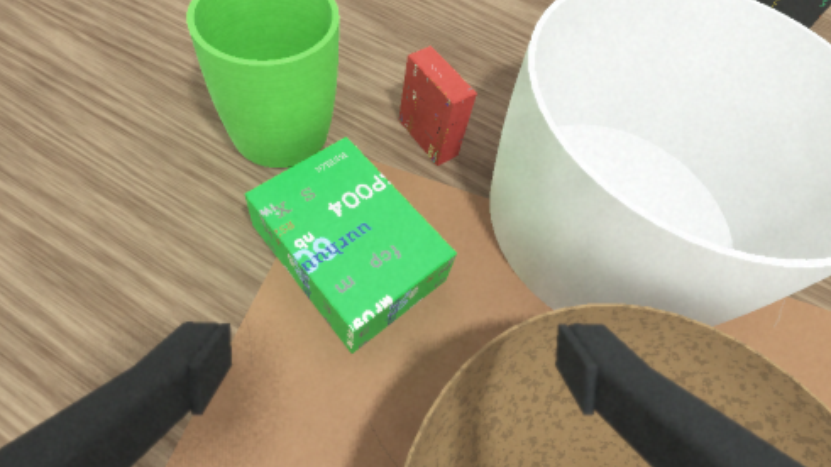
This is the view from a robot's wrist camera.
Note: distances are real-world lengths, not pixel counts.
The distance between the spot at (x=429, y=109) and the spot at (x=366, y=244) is 9.4 cm.
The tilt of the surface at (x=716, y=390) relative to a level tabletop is 65°.
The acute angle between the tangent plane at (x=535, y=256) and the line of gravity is 6°.
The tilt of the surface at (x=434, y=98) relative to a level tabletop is 89°.
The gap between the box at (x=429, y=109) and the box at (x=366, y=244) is 4.8 cm.
